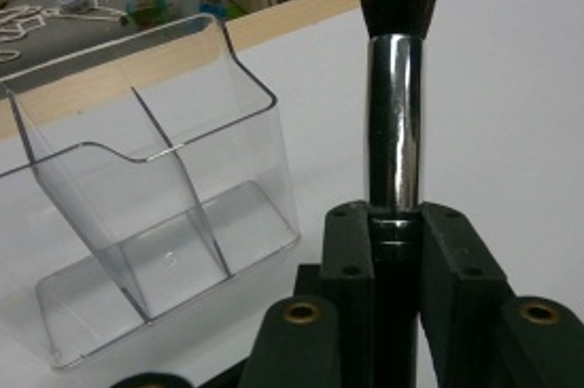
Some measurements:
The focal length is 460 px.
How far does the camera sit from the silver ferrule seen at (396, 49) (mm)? 81 mm.
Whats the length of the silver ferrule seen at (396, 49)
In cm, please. 3.2 cm.
